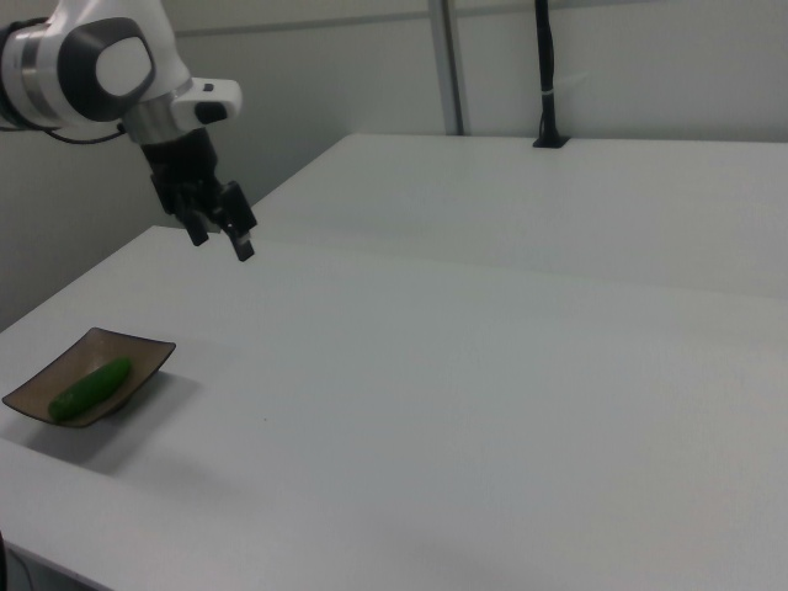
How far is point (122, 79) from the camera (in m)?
0.706
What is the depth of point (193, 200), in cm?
86.8
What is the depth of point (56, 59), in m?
0.670
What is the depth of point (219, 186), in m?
0.853
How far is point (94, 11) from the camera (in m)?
0.700
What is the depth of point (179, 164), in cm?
83.1
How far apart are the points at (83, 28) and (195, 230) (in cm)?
31.8
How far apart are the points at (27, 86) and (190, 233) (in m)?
0.296
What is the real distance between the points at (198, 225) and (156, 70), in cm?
23.7
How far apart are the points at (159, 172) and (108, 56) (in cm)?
17.5
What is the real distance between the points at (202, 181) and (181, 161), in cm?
3.4
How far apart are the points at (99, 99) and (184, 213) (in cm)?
24.7
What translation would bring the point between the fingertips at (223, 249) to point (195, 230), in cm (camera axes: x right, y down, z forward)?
-3.9, -2.4, 1.3
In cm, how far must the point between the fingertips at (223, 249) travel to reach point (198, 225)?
5.0
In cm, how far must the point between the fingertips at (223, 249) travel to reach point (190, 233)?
5.0
